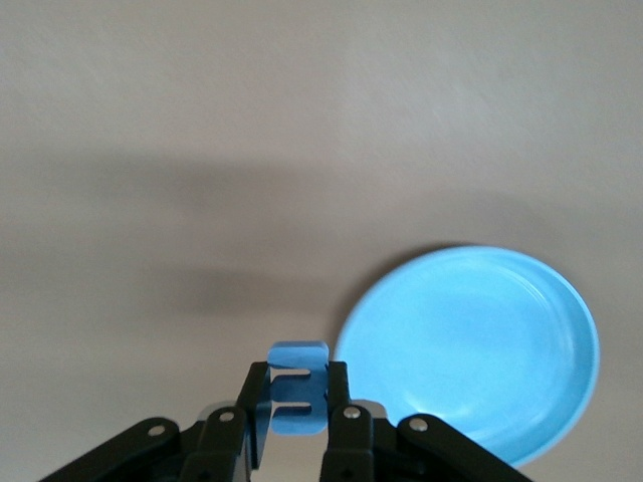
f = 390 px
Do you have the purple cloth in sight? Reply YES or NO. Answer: NO
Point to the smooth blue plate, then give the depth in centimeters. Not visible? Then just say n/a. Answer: [521, 331], 30.2 cm
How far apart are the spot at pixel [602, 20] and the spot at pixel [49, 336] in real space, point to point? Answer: 46.4 cm
